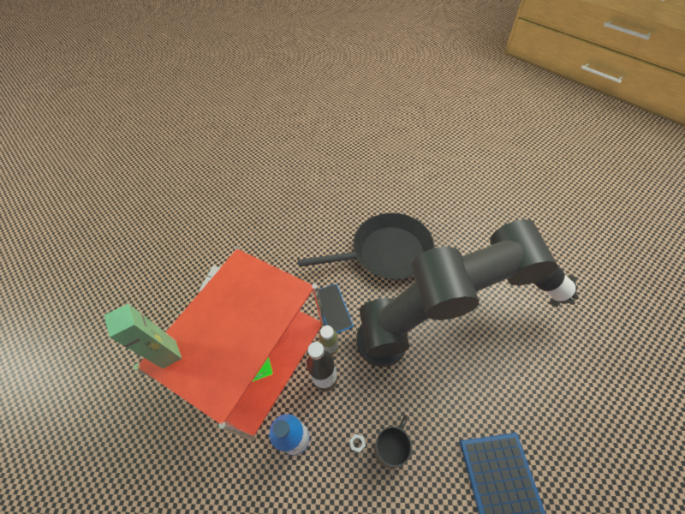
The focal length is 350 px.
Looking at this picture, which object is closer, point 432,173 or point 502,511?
point 502,511

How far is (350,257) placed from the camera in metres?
1.024

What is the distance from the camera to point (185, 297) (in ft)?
3.357

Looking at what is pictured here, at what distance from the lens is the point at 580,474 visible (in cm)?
75.0

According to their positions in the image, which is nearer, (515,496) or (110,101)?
(515,496)

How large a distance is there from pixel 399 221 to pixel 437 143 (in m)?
0.434

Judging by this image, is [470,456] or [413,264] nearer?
[413,264]

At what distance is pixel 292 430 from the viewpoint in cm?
68.9

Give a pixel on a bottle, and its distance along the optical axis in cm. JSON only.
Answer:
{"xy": [321, 367], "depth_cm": 72.9}

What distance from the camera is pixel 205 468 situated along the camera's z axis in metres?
0.786

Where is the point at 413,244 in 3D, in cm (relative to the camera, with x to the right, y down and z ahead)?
(22.1, -3.8, 108.6)

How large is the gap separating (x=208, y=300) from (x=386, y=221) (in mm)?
593

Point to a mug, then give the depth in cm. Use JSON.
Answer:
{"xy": [393, 445], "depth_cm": 79.0}

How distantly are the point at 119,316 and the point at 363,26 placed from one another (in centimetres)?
192.0

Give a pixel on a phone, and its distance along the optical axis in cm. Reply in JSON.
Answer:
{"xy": [335, 308], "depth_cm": 97.4}

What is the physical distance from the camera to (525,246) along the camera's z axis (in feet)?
2.386

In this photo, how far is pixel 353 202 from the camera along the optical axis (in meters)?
1.195

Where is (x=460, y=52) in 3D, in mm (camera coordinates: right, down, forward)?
(565, -981, 1685)

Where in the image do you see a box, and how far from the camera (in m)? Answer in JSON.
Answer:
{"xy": [141, 336], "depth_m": 0.583}

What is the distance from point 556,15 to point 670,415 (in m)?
1.470

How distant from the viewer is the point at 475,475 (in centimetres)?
74.2
